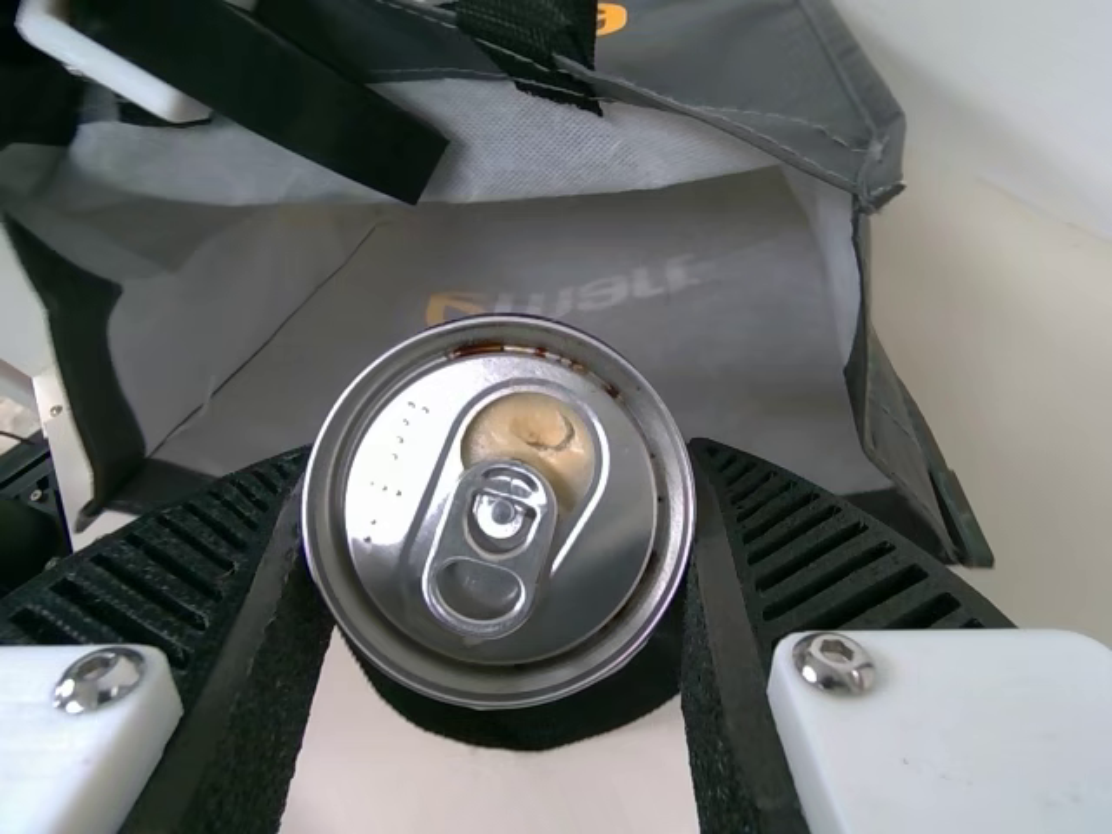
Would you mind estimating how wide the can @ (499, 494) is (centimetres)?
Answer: approximately 5 cm
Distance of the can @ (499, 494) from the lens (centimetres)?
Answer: approximately 9 cm
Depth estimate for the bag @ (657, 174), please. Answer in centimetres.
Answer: approximately 20 cm
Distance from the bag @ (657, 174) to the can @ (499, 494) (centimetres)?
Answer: approximately 14 cm
